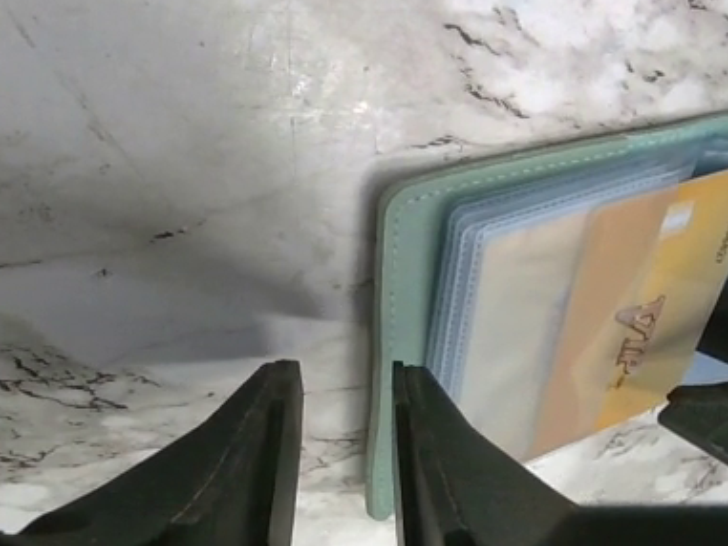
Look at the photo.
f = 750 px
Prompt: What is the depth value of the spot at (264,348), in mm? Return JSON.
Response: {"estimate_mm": 156}

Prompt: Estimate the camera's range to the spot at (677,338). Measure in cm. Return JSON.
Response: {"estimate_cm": 20.2}

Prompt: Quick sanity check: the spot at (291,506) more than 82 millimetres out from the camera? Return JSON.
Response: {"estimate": true}

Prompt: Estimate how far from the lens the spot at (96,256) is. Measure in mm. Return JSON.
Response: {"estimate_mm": 126}

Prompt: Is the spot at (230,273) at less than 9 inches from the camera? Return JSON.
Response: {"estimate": true}

